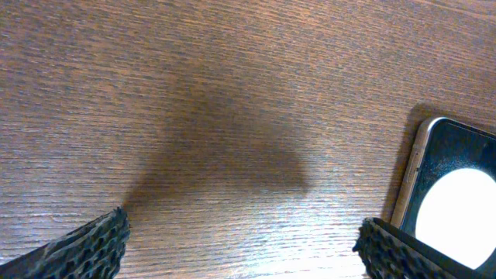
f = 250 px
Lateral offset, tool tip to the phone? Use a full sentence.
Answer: For the fingers to line up with the phone, the hand should shift 10.4 centimetres right.
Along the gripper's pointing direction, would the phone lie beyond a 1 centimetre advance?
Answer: Yes
